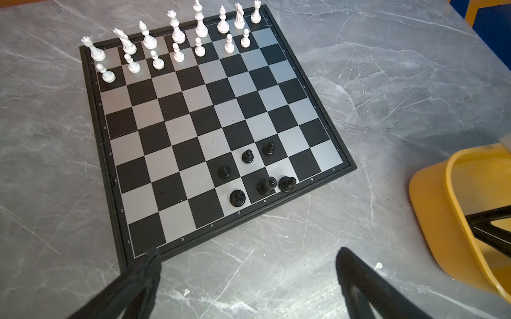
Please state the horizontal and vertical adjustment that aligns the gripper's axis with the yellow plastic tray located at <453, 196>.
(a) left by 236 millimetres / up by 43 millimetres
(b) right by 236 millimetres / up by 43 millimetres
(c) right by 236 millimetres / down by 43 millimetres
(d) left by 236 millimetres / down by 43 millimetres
(c)
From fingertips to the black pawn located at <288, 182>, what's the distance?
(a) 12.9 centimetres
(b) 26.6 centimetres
(a)
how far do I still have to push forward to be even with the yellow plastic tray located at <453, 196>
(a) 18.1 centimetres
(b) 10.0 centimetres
(b)
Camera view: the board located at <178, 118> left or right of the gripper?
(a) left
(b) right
(a)
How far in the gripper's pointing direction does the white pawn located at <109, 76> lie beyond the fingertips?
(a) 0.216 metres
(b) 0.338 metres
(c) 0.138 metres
(a)
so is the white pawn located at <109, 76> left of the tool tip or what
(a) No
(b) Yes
(b)
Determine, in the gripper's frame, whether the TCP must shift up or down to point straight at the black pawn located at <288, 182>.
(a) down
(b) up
(a)
